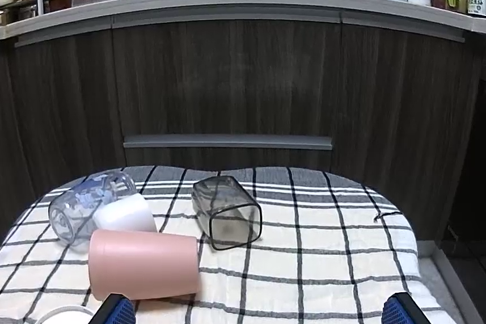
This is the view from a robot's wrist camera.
Imagine wiping the image blank with a sideways stroke beginning at the left border. Does the pink cup at (134, 264) vanish ahead of the centre point?
yes
If this photo were printed as a transparency, would the white paper cup at (128, 213) appear on the right or left when viewed face-down?
right
